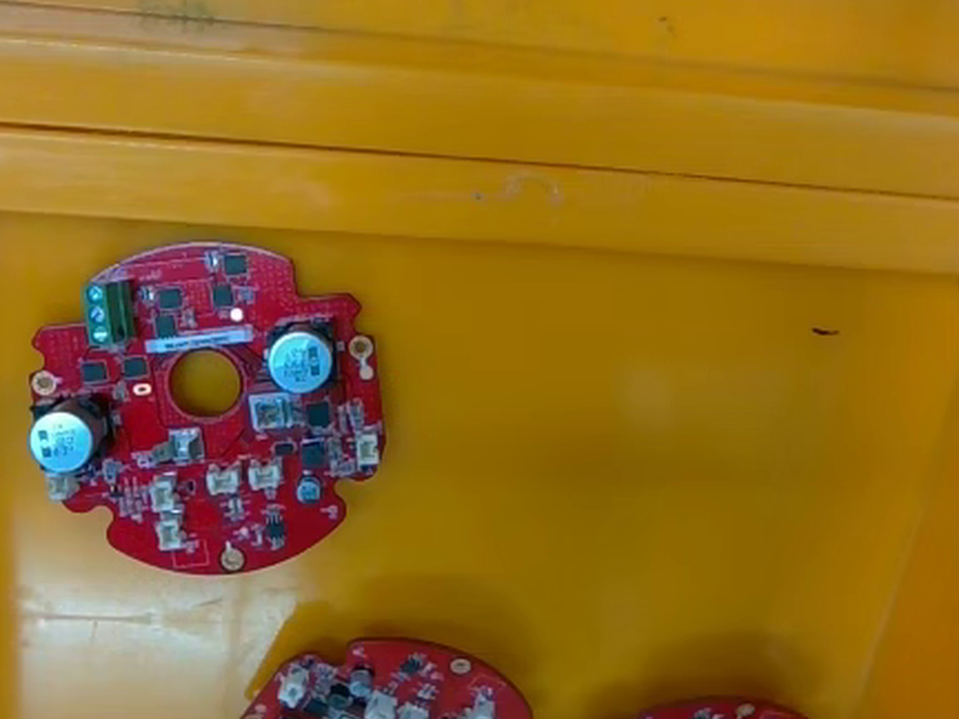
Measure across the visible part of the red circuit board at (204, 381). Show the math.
Physical span: about 9.1 cm
Edges: (190, 244), (224, 570)
Apparent span = sqrt((224 - 190)^2 + (570 - 244)^2) = 328 px
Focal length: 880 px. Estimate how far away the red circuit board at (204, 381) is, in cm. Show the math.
Distance = focal length * physical span / apparent span = 880 * 9.1 / 328 = 24.4 cm
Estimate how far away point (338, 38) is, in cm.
21.1
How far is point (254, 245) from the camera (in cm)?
22.7
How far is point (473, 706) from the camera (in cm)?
26.8
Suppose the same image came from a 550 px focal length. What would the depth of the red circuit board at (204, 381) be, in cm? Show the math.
Distance = focal length * physical span / apparent span = 550 * 9.1 / 328 = 15.3 cm
